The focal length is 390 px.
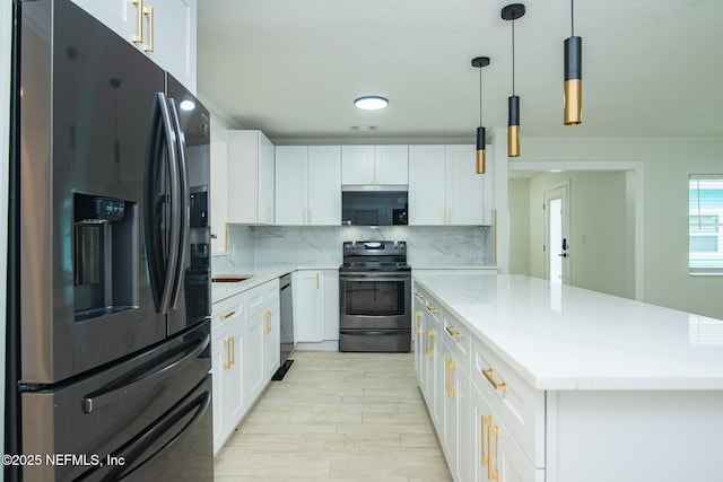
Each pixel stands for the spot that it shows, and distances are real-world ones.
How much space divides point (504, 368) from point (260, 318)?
2.05 metres

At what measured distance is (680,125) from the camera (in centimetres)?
406

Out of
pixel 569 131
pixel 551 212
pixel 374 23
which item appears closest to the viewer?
pixel 374 23

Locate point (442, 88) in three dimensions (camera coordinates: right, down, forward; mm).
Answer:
(621, -1172, 3010)

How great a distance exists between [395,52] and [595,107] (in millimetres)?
2118

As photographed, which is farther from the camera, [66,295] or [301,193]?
[301,193]

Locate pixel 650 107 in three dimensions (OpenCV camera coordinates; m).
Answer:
(2.56, -1.18, 3.47)

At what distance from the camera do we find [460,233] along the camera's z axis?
4.68 metres

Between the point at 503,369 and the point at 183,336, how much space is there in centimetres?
101

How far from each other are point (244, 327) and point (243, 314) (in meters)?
0.09

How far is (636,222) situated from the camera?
457 centimetres

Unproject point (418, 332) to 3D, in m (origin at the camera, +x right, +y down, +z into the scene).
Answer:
(0.42, 0.67, 2.87)

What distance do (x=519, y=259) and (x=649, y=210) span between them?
3.12m

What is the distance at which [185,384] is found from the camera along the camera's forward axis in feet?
4.33

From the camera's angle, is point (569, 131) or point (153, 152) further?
point (569, 131)

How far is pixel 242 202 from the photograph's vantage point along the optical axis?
3.79 metres

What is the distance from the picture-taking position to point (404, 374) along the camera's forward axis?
3408 mm

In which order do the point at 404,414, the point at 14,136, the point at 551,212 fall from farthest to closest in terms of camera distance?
the point at 551,212, the point at 404,414, the point at 14,136

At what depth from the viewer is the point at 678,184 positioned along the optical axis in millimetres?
4578

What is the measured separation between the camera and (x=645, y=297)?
4.58m

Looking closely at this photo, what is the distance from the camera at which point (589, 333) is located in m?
1.18

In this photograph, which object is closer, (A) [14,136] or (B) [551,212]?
(A) [14,136]

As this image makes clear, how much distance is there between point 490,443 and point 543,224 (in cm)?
651
